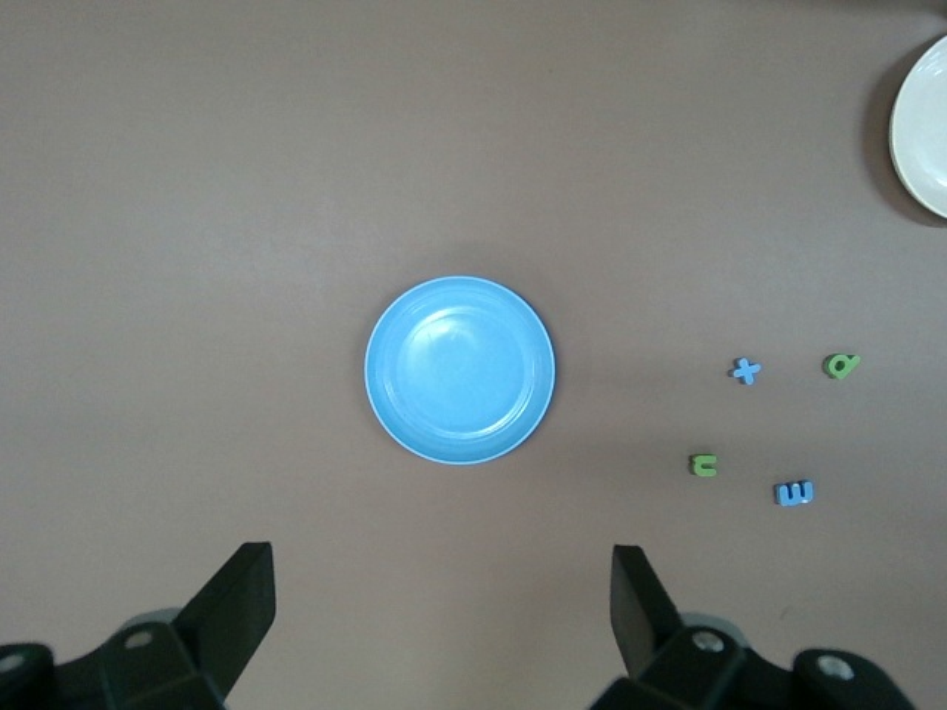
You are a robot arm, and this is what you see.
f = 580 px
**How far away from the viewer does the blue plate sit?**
62.2 cm.

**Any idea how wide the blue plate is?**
19.9 cm.

